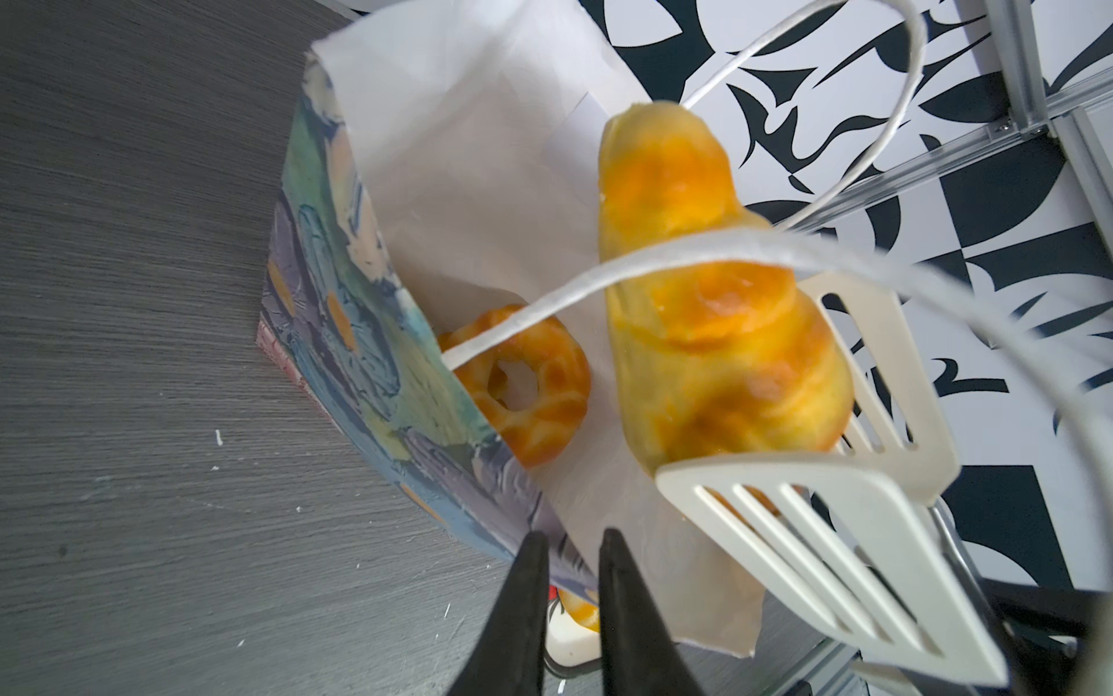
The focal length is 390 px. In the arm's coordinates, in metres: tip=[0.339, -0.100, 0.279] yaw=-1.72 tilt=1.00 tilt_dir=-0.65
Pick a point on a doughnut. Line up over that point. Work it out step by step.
Doughnut: pixel (539, 428)
Where the gripper would land: (564, 559)
Error right in the picture ≈ 0.082 m (measured parallel to the ground, though from here the point appears left of the landing spot)
Error up in the picture ≈ 0.053 m
Picture right, in the arm's axes = (cos(yaw), sin(yaw)) = (cos(-1.72), sin(-1.72)) = (-0.149, -0.989)
Picture up, in the arm's axes = (-sin(yaw), cos(yaw)) = (0.989, -0.149)
Move = error right × picture right + error up × picture up = 0.082 × (-0.149, -0.989) + 0.053 × (0.989, -0.149) = (0.040, -0.089) m
Target = tip + move = (0.339, -0.100) + (0.040, -0.089) = (0.379, -0.189) m
Distance to move = √(0.040² + (-0.089)²) = 0.098 m
Lined up already (within 0.02 m)? 0.098 ≥ 0.02, so no
